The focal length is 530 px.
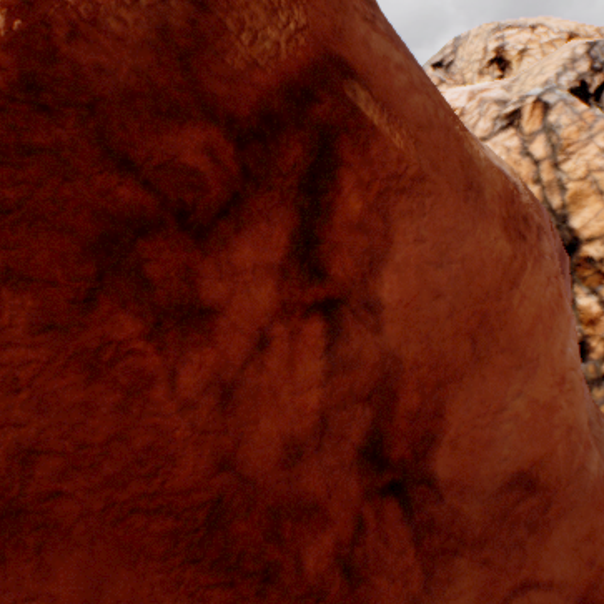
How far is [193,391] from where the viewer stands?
316cm

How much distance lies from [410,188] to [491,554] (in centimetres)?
298

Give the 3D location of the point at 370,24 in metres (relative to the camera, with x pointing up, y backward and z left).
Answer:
(2.13, -3.90, -0.52)

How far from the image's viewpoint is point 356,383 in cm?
372

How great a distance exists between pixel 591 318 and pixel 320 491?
71.3ft

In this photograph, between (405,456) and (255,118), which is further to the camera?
(405,456)

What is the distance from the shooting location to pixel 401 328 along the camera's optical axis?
12.5ft

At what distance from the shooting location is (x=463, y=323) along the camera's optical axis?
412 cm

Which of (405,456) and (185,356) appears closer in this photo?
(185,356)

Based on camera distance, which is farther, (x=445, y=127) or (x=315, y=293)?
(x=445, y=127)

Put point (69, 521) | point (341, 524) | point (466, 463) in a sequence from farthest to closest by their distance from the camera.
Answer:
point (466, 463) → point (341, 524) → point (69, 521)

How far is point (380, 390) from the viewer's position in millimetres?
3839

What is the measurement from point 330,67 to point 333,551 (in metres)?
3.13

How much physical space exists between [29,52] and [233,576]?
125 inches

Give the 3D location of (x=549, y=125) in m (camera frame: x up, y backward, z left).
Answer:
(7.69, -22.51, -10.71)

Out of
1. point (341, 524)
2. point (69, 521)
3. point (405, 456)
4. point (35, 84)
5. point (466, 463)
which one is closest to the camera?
point (35, 84)

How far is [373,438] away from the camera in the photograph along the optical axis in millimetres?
3903

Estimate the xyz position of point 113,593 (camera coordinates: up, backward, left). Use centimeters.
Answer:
(-160, -309, 104)

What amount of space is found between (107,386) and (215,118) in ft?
5.31

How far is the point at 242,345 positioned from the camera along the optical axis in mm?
3256

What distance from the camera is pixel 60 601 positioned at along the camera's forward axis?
2980 mm

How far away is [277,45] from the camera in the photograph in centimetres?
311

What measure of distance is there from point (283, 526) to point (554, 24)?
76712 millimetres
